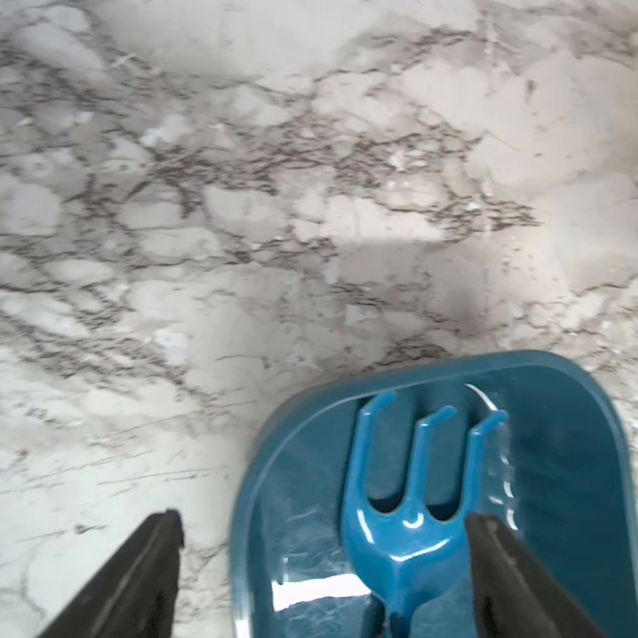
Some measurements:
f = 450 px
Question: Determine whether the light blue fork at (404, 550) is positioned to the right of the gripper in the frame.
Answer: Yes

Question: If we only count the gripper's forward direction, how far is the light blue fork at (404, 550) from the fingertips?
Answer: Approximately 3.0in

